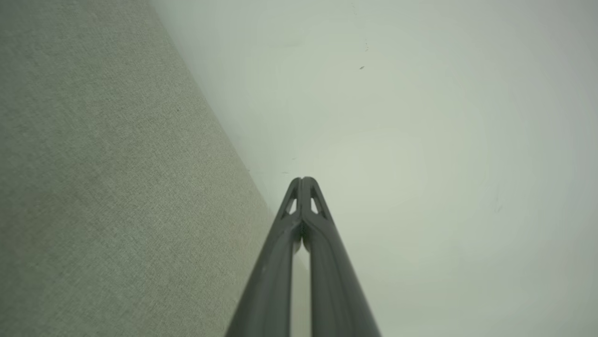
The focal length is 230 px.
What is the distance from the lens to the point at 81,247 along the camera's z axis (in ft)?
0.54

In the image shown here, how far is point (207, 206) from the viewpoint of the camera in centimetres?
31.6

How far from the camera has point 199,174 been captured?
0.32 meters

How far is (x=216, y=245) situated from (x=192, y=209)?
64 mm

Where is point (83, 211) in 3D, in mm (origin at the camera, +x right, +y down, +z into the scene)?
(-165, 39, 170)

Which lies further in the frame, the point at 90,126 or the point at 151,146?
the point at 151,146

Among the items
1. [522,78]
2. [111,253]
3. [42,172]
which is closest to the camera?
[42,172]

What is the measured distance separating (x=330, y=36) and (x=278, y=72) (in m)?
0.11

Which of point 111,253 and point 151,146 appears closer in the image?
point 111,253

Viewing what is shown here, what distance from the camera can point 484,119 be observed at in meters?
0.43

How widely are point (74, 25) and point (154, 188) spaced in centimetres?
16.3

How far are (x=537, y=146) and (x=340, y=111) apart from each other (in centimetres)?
40.9

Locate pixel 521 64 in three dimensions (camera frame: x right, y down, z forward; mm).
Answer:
(388, -168, 377)

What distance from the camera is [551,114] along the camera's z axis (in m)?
0.41

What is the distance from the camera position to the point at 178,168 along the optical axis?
0.28 meters

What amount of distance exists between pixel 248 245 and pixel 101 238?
0.799 ft

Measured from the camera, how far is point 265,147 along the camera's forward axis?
54.4 centimetres

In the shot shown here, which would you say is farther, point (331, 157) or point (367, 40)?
point (331, 157)

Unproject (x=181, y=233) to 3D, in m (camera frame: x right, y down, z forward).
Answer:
(-0.132, 0.082, 0.258)

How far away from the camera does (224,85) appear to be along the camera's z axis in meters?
0.46

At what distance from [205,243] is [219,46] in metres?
0.34

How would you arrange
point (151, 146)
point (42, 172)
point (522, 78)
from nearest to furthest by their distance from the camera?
point (42, 172), point (151, 146), point (522, 78)

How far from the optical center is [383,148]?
49.8cm
